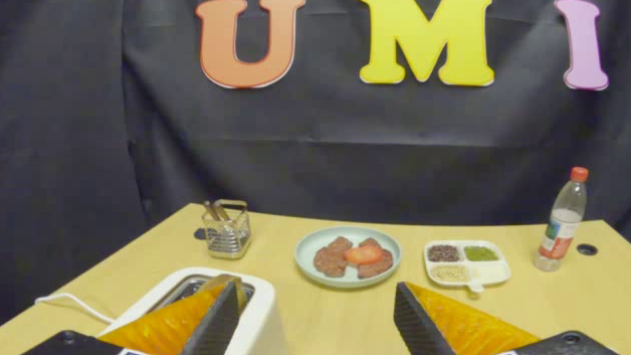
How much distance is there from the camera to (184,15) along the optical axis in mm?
796

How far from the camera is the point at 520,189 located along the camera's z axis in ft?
2.60

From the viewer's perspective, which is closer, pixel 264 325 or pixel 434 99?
pixel 264 325

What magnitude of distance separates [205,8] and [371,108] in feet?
1.92

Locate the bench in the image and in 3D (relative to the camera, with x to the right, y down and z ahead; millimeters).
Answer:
(330, 341), at (17, 269, 405)

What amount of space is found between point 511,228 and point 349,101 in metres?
0.57

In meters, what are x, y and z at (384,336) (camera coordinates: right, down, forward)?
(0.095, 0.268, 0.409)

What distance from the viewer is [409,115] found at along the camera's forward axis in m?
0.79

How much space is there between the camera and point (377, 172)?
0.84 m

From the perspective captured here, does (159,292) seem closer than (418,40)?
Yes

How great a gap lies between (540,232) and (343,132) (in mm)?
601

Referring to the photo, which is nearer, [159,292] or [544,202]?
[159,292]

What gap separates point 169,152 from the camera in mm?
914

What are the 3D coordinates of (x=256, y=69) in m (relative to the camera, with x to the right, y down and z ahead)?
(-0.161, -0.327, 0.814)

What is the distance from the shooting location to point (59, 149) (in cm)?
67.3

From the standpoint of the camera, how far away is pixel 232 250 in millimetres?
615

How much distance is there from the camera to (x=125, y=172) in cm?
90.1

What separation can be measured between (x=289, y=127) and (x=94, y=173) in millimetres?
606
